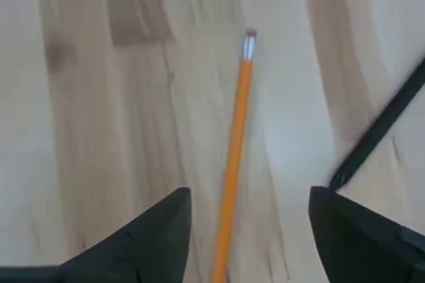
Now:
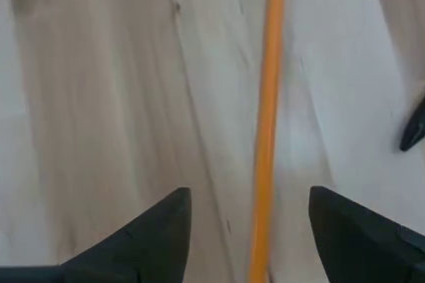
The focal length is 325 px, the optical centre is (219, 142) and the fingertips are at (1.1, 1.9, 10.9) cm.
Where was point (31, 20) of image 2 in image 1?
[61, 78]
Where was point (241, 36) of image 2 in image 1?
[218, 101]
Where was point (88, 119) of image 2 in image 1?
[99, 154]
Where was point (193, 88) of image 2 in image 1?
[179, 135]
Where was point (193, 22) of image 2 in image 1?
[183, 88]
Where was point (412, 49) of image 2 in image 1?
[343, 119]
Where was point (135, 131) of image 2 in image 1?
[134, 164]
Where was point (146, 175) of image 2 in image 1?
[140, 198]
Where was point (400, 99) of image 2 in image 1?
[331, 154]
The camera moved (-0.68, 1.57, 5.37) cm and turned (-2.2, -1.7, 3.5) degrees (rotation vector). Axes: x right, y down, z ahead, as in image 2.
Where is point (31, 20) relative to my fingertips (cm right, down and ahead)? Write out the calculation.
In image 1: (61, 78)
Lens distortion: small
Without the rotation = (61, 78) rotated by (2.2, 1.7, -3.5) degrees = (68, 75)
Disparity in y = 75 - 20 = 55 px
Pixels from centre = 75 - 142 = -67 px
Depth = (focal length · move down - pixels from centre · move ahead) / disparity = (325 · 1.57 - (-67) · 5.37) / 55 = (510.25 - (-359.79)) / 55 = 870.04 / 55 = 15.8 cm
Right of the camera ≈ -9.3 cm
Down from the camera ≈ -6.0 cm
Offset = (right, down, depth) - fingertips = (-9.3, -6.0, 15.8) - (1.1, 1.9, 10.9) = (-10.4, -7.9, 4.9) cm
Between the fingers? no
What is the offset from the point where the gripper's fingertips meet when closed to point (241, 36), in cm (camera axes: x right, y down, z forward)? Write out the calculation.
In image 1: (218, 101)
Lens distortion: small
Without the rotation = (218, 101) rotated by (2.2, 1.7, -3.5) degrees = (225, 88)
Disparity in y = 88 - 36 = 52 px
Pixels from centre = 88 - 142 = -54 px
Depth = (focal length · move down - pixels from centre · move ahead) / disparity = (325 · 1.57 - (-54) · 5.37) / 52 = (510.25 - (-289.98)) / 52 = 800.23 / 52 = 15.4 cm
Right of the camera = (x - centre x) · depth / focal length = (241 - 219) · 15.4 / 325 = 1.0 cm
Down from the camera = (y - centre y) · depth / focal length = (36 - 142) · 15.4 / 325 = -5.0 cm
Offset = (right, down, depth) - fingertips = (1.0, -5.0, 15.4) - (1.1, 1.9, 10.9) = (-0.1, -6.9, 4.5) cm
Between the fingers? no
